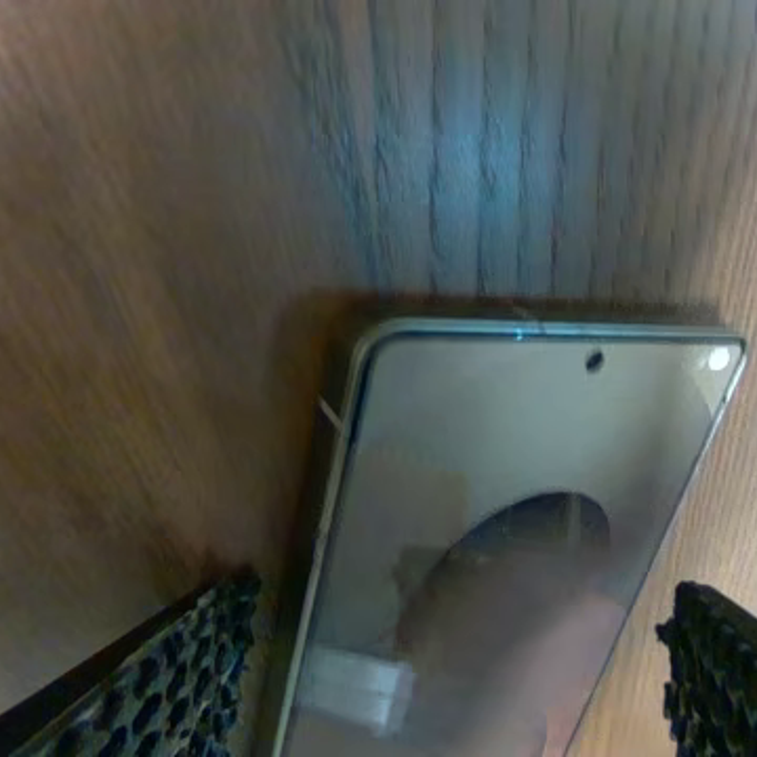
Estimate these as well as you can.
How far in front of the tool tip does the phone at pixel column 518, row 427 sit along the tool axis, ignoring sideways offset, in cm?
1.9cm
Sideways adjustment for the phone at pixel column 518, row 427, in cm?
right 1.1cm
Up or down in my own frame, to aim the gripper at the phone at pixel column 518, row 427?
up
